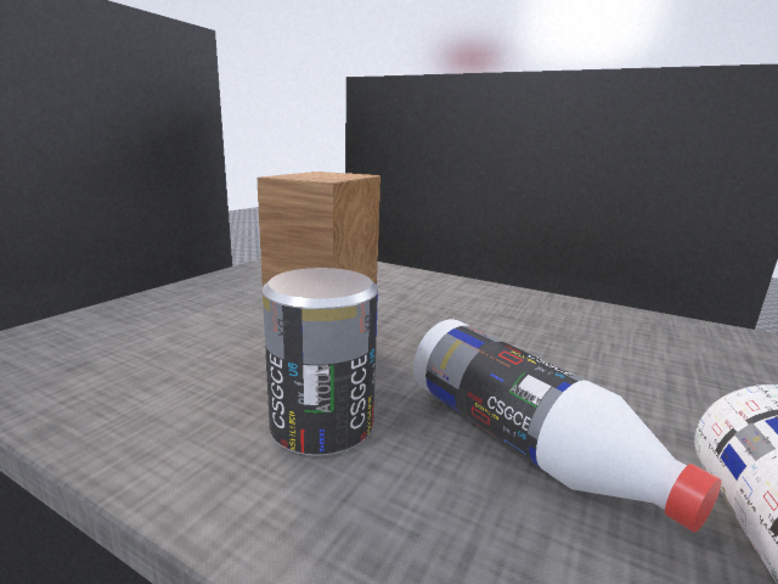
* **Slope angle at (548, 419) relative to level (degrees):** 59
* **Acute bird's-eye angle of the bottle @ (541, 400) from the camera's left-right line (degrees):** 54
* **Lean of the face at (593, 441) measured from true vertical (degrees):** 31
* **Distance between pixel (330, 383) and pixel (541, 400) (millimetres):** 128
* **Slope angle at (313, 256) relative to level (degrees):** 90
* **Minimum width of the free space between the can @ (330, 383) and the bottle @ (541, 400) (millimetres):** 41
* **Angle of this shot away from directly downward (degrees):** 71
